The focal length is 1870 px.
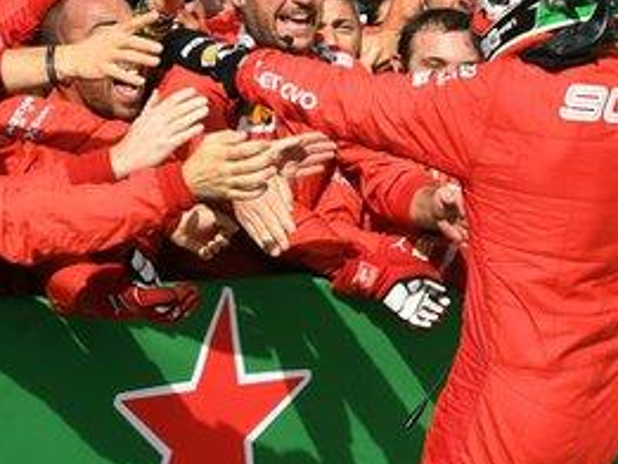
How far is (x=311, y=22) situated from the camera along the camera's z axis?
5.28 meters

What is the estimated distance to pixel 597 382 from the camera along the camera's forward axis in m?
4.39

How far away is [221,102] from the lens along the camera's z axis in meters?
4.78

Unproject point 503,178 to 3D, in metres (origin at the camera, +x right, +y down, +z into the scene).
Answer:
(0.44, -0.12, 4.26)

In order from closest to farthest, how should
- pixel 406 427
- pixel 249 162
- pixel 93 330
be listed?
1. pixel 249 162
2. pixel 93 330
3. pixel 406 427

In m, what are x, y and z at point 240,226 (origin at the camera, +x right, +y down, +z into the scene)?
(-0.17, -0.01, 4.55)

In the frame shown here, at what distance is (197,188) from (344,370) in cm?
142

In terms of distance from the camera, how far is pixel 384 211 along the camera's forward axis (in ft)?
17.3

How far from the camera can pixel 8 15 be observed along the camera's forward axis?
507 centimetres

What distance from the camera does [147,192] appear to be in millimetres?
3770

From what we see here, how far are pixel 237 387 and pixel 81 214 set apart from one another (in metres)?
1.12

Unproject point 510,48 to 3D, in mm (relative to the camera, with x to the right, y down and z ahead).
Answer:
(469, -429, 4335)

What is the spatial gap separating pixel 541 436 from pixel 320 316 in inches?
34.3

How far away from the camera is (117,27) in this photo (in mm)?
4493

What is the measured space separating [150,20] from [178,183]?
0.87m

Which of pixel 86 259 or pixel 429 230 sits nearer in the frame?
pixel 86 259

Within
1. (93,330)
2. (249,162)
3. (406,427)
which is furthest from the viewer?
(406,427)

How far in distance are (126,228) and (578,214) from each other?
110 cm

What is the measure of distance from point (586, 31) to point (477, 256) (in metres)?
0.59

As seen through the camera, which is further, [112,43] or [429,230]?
[429,230]

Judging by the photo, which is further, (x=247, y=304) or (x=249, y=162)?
(x=247, y=304)

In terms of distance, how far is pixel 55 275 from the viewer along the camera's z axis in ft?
14.2

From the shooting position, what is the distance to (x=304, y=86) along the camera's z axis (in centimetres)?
432
